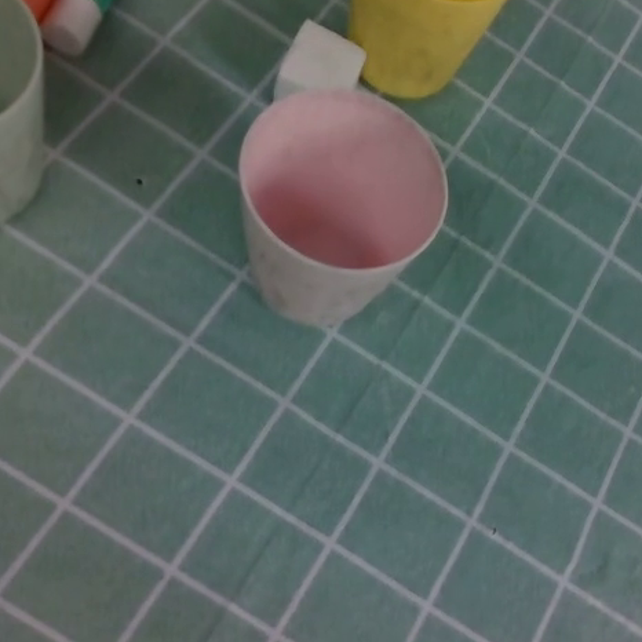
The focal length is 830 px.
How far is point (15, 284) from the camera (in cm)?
35.4
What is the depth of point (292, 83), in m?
0.401
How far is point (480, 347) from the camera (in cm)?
40.9
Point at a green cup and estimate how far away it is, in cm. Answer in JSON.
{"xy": [14, 36], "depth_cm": 33.1}
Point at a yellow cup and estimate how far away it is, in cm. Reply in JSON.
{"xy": [419, 29], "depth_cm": 37.9}
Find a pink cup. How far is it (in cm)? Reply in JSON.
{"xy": [342, 175], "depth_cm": 37.0}
